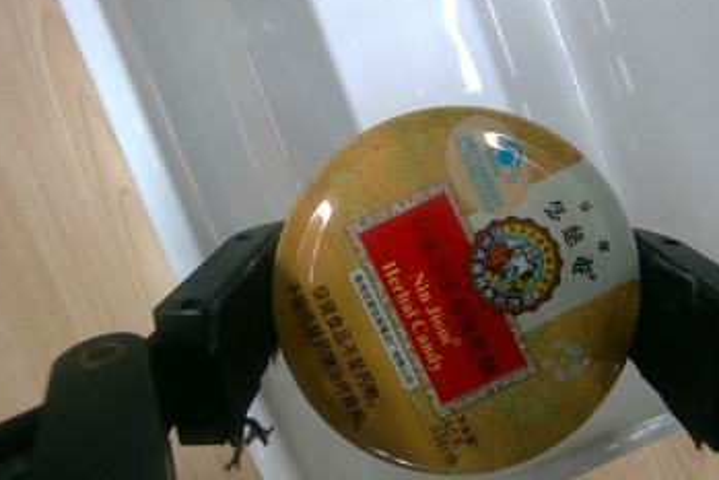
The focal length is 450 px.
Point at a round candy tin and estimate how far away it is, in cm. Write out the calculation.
Location: (456, 287)
Endpoints: (275, 290), (637, 290)
Apparent span = 637 - 275 = 362 px
Physical span ≈ 6.6 cm
Distance from the camera = focal length * physical span / apparent span = 450 * 6.6 / 362 = 8.2 cm
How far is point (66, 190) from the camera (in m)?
0.21
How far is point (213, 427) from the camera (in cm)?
7.0
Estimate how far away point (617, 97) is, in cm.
21.4
